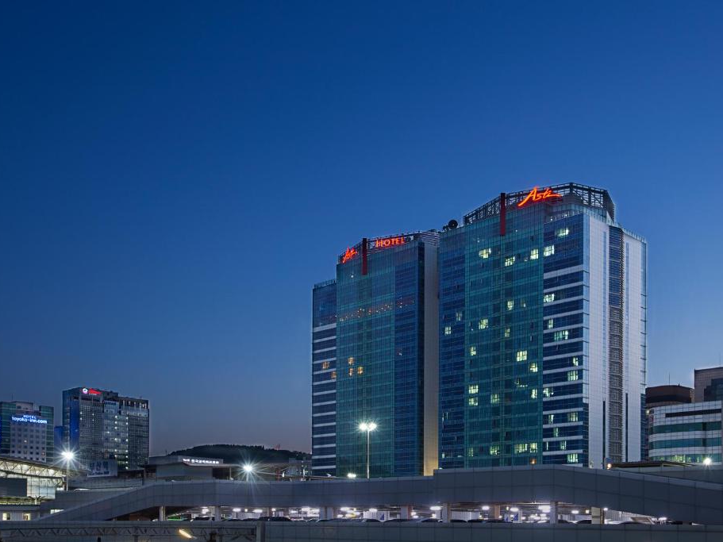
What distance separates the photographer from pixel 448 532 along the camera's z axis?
73962mm

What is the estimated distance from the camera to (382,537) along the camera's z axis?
254ft

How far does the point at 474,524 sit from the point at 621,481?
40.8 ft

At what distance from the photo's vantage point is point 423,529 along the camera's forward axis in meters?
75.3

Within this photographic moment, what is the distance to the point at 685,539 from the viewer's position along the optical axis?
210 ft

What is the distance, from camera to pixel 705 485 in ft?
232

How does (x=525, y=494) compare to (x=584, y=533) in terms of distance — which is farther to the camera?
(x=525, y=494)

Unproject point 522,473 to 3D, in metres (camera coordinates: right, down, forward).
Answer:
(13.81, 17.32, 79.73)

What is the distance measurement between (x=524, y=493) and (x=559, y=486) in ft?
11.0

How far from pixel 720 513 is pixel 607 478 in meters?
8.82

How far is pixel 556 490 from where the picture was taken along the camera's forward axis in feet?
255

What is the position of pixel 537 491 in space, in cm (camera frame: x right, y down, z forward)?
(1487, 1859, 7848)

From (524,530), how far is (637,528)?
861 centimetres

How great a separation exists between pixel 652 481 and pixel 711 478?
6.97 meters

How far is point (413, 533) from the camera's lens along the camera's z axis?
248 feet

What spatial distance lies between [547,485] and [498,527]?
28.9ft

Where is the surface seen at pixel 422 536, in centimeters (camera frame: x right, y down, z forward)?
(496, 2153, 7539)

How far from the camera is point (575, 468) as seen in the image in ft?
254

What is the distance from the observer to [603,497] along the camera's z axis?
75.0 metres
